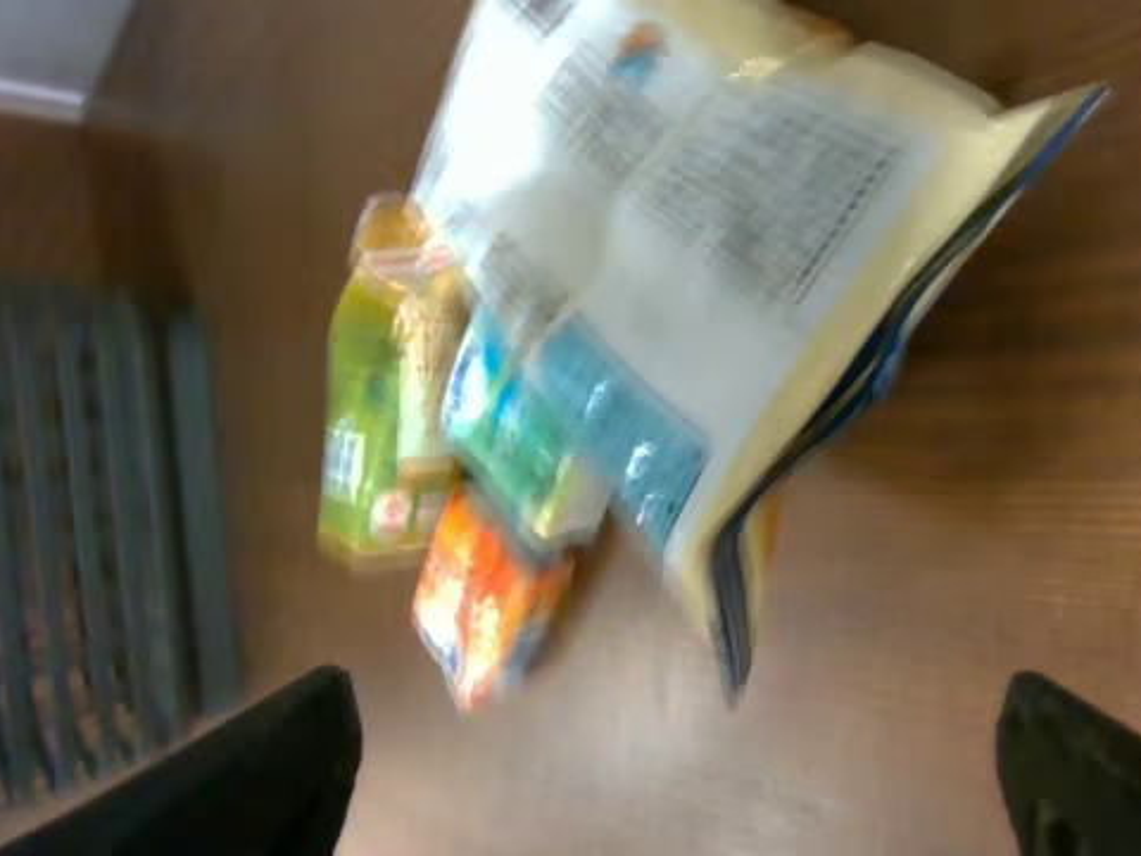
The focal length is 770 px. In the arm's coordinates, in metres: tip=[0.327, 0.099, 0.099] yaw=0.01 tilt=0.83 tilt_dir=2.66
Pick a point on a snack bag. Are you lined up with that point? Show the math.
Snack bag: at (488, 586)
Where the gripper would land if lowered vertically: (1016, 556)
Gap right in the image ≈ -0.174 m
Gap up in the image ≈ -0.037 m
Image right, in the arm's axes = (cos(yaw), sin(yaw)) = (cos(0.01), sin(0.01)) = (1.000, 0.010)
Image up, in the arm's axes = (-sin(yaw), cos(yaw)) = (-0.010, 1.000)
Move = gap right × image right + gap up × image up = -0.174 × (1.000, 0.010) + (-0.037) × (-0.010, 1.000) = (-0.174, -0.039) m
New position = tip + move = (0.327, 0.099) + (-0.174, -0.039) = (0.153, 0.060) m
Distance to move = √((-0.174)² + (-0.039)²) = 0.178 m
Lined up (within 0.02 m)? 0.178 ≥ 0.02, so no
